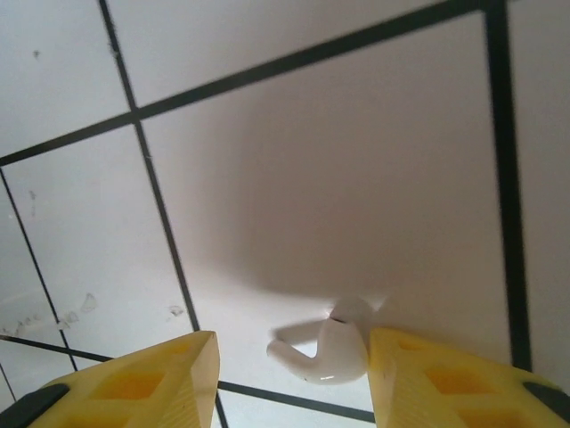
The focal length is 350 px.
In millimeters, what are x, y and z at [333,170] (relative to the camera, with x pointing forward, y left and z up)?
(86, -12, 11)

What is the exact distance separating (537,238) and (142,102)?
0.111 meters

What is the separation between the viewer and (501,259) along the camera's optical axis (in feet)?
0.243

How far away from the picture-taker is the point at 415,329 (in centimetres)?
8.8

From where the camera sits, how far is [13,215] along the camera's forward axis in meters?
0.170

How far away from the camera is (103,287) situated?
0.150 metres

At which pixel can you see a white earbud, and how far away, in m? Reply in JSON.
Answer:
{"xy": [328, 349], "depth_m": 0.095}

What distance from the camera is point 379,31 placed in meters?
0.073

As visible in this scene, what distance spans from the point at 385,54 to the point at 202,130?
0.176 feet

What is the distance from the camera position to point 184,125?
104mm

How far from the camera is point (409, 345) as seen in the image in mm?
79

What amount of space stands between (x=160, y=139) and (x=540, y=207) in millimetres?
101

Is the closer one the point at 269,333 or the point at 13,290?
the point at 269,333

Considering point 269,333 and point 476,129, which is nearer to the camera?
point 476,129

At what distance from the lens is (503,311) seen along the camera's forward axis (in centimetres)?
7.7

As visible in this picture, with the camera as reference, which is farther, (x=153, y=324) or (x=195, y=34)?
(x=153, y=324)

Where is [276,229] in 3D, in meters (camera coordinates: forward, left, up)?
(0.099, 0.002, -0.003)

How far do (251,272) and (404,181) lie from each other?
53 millimetres
